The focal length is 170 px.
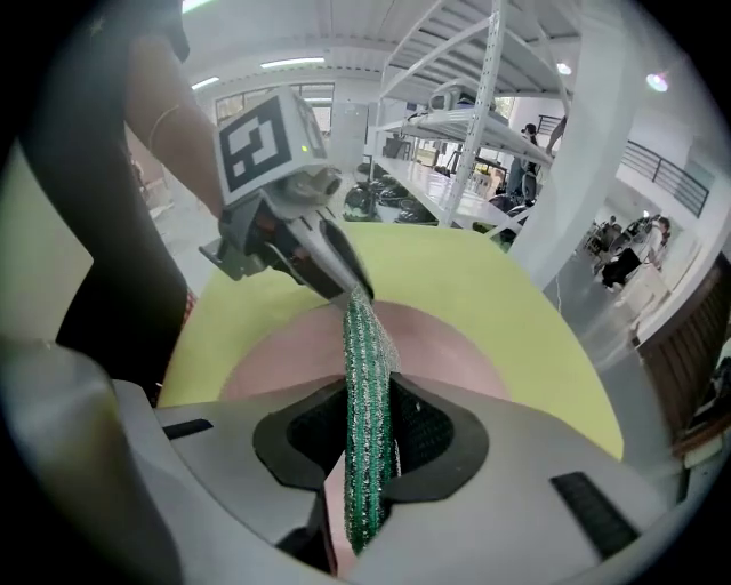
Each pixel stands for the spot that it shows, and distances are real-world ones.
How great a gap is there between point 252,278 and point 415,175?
4.930ft

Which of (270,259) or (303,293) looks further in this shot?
(303,293)

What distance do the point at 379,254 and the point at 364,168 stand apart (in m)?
3.10

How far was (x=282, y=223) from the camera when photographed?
11.0 centimetres

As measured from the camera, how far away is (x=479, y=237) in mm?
419

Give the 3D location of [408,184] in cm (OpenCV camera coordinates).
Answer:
(23.7, -70.0, 101.0)

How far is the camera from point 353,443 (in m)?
0.07

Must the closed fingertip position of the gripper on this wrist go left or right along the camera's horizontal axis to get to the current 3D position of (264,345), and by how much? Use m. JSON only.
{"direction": "left", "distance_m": 0.092}

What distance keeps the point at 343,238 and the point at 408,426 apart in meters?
0.17

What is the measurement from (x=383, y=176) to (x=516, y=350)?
254.9 cm

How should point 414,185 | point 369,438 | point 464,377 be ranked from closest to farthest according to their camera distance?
point 369,438
point 464,377
point 414,185

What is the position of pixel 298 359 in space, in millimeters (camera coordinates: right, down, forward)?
(-70, 64, 150)

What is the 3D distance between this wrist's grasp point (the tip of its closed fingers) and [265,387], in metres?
0.10

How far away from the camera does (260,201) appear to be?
96mm

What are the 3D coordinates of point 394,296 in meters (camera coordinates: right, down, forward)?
(0.033, 0.007, 0.248)

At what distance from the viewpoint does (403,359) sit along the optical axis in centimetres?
17.0

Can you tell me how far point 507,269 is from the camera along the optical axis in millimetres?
328

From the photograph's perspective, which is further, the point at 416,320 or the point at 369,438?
the point at 416,320

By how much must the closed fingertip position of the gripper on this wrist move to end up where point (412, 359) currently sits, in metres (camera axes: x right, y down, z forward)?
(0.050, 0.017, 0.064)

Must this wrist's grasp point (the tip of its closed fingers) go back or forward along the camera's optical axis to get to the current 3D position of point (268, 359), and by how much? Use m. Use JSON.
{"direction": "forward", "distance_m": 0.032}

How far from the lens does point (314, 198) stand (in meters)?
0.13

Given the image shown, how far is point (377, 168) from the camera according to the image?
2.13 meters

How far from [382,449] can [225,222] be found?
0.18 meters

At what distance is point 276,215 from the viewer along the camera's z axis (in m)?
0.10

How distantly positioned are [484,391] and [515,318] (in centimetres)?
16.9

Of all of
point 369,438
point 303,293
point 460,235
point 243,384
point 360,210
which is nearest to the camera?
point 369,438
